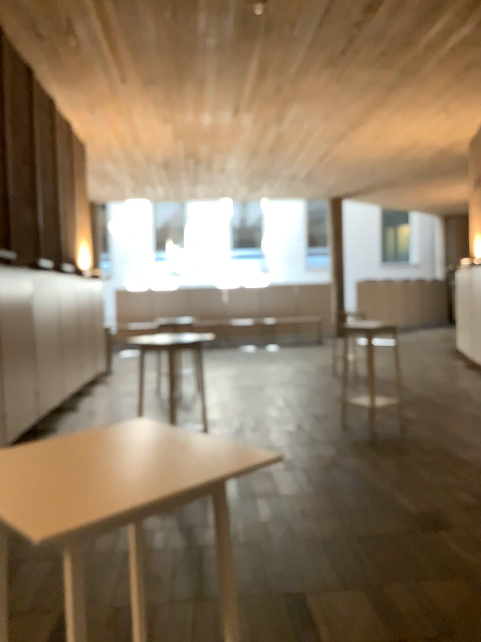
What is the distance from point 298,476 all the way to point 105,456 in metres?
3.40

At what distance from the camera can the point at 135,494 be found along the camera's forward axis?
106cm

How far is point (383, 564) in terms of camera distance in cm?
305

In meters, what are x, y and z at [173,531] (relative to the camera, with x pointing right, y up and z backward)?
(-0.43, -1.41, -3.50)

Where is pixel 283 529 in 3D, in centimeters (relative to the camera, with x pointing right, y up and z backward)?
(28, -140, -353)

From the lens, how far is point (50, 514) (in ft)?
3.21

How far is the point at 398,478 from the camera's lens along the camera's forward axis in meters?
4.36

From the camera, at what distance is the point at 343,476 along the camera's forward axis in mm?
4430

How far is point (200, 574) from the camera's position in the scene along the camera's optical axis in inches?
118

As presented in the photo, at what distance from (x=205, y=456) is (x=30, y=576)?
237 centimetres

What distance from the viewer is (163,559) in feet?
10.3

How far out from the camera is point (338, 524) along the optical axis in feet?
11.7

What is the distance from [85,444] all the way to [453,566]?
2.50 metres

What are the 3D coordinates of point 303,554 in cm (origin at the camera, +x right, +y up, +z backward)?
(38, -142, -319)

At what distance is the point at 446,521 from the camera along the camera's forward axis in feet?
11.7
